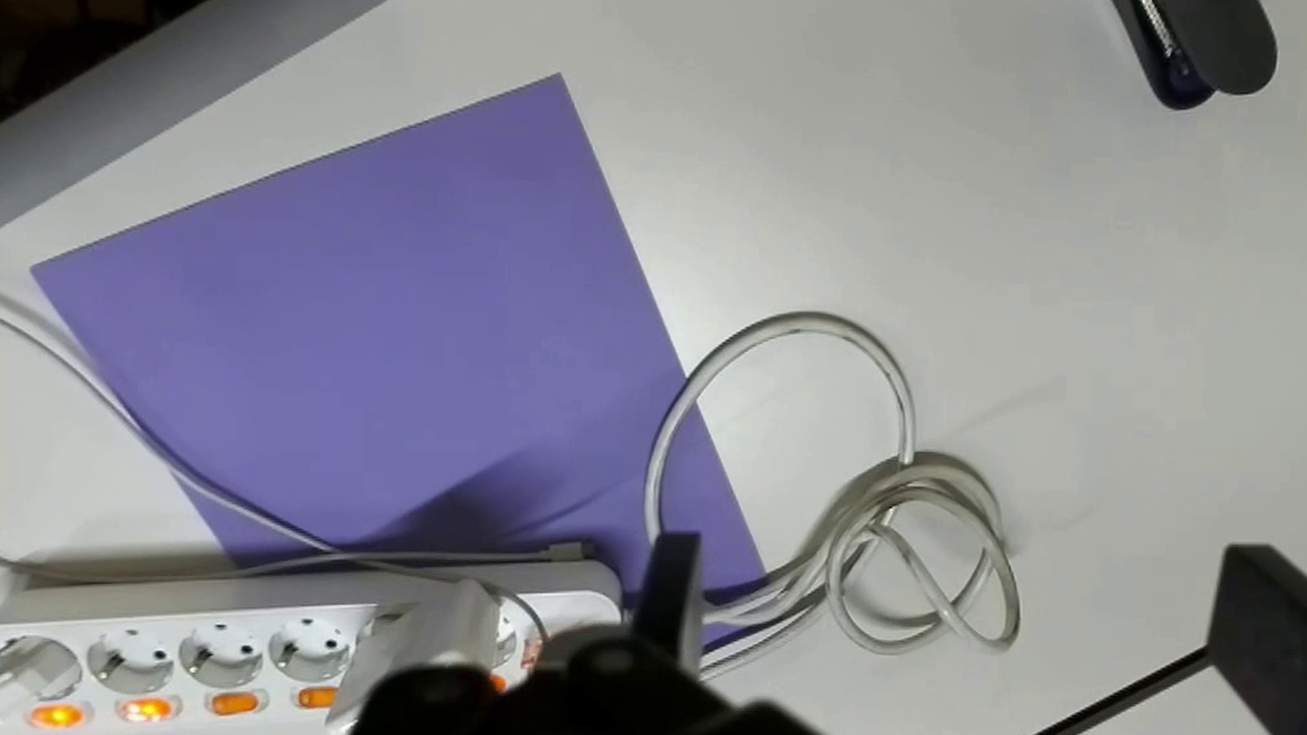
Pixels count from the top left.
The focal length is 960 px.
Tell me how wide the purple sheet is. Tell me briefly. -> That'd be about 9.7 inches.
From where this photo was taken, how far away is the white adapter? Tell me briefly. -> Estimated at 17.6 inches.
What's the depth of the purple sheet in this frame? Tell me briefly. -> Close to 18.7 inches.
